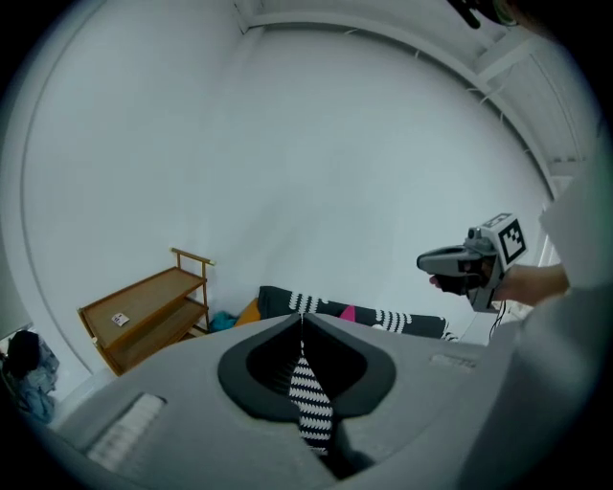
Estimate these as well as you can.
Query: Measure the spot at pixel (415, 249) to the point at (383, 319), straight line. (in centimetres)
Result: 55.1 centimeters
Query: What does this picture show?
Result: A fisheye view of a white-walled room, with dark gripper jaws in front, a wooden shelf unit on the left and a hand holding a grey device on the right.
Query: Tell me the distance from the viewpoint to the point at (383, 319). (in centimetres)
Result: 91.8 centimeters
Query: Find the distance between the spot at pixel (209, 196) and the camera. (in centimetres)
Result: 85.7 centimeters
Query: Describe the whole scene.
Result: A wide fisheye view shows a room with a large plain white wall and beams overhead. A wooden tiered shelf unit stands at the left, next to colourful fabric items and a dark patterned piece along the base of the wall. On the right, a hand holds a grey device with a black-and-white square marker, and dark gripper jaws show in the foreground with a striped dark-and-white item between them.
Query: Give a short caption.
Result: A gripper's fisheye view of a white room with a wooden shelf unit and a hand-held device.
